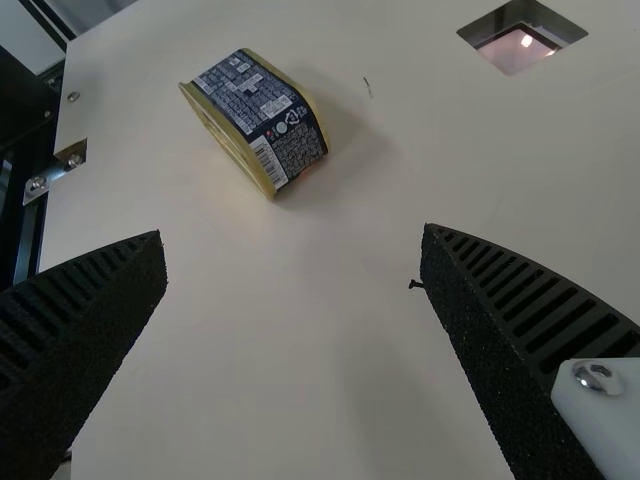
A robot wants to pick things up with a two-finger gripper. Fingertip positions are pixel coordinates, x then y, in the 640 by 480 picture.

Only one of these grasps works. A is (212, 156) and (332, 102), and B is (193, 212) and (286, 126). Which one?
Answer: A

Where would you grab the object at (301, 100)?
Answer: [[206, 159], [306, 76]]

